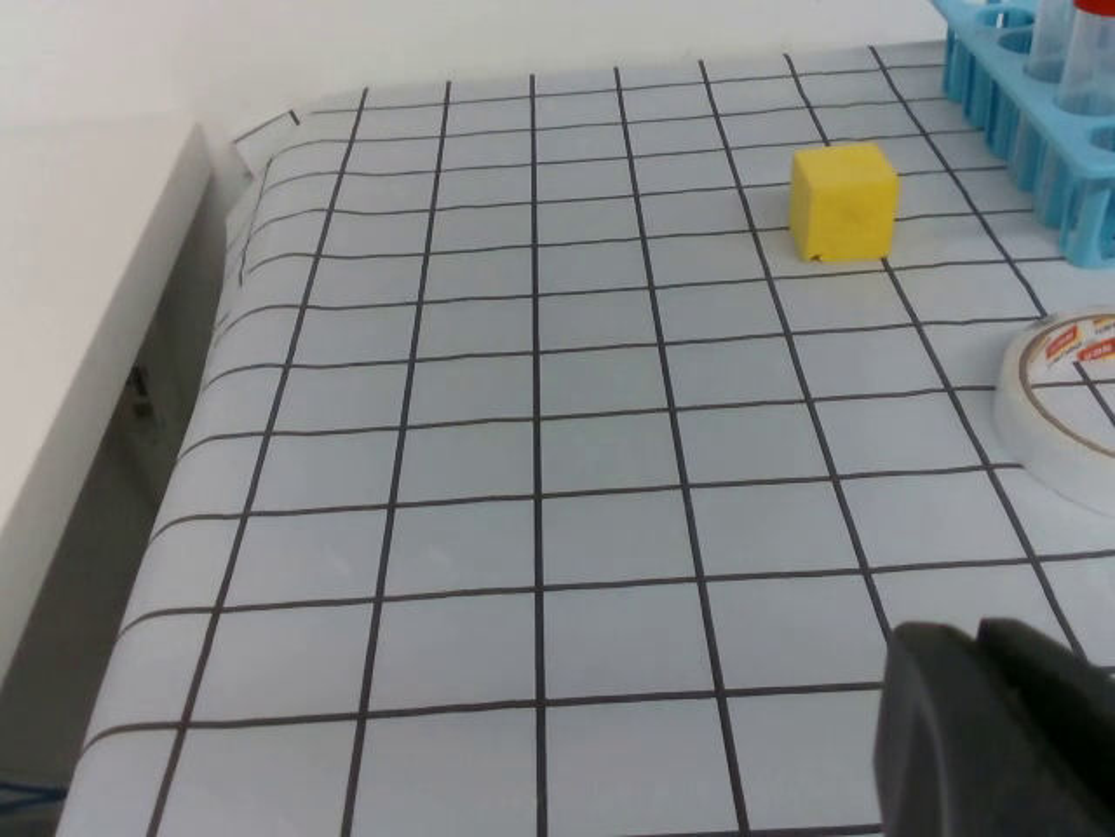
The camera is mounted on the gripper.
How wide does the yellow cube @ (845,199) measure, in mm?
46
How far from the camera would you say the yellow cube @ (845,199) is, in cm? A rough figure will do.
45
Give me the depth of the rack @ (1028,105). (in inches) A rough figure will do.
18
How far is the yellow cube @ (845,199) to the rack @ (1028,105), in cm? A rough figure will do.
9
